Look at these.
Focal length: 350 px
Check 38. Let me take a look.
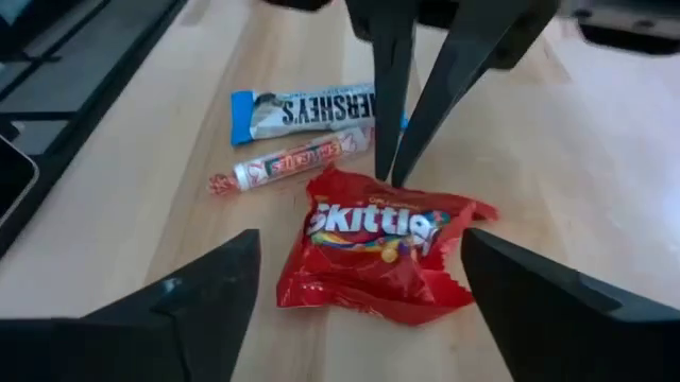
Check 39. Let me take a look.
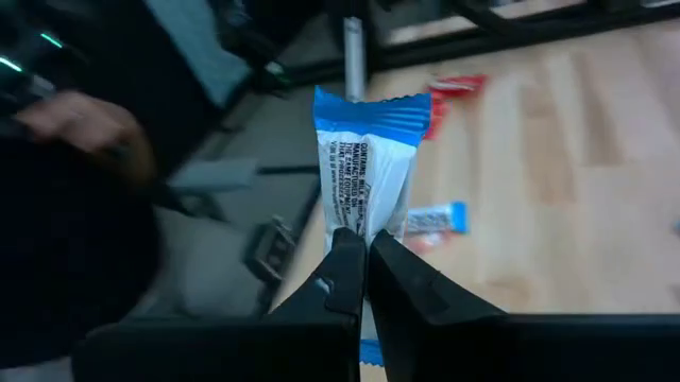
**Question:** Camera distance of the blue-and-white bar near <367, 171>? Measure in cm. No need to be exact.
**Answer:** 10 cm

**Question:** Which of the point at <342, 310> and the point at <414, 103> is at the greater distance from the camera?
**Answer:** the point at <414, 103>

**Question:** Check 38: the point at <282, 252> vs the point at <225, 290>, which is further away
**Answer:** the point at <282, 252>

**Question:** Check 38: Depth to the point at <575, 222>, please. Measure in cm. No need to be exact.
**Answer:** 14 cm

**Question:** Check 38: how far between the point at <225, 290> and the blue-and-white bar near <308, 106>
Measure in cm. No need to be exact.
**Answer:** 12 cm

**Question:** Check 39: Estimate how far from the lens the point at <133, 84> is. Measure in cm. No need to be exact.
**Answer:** 211 cm

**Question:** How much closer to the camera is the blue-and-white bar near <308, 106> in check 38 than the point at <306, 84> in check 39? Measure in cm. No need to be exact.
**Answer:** 53 cm

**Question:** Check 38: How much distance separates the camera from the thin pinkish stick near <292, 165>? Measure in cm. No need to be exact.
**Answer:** 16 cm

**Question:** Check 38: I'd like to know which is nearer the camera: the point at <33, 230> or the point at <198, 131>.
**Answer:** the point at <33, 230>

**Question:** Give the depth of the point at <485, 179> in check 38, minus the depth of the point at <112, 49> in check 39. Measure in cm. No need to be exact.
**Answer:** -184 cm

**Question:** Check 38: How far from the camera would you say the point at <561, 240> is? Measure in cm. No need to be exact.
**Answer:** 13 cm

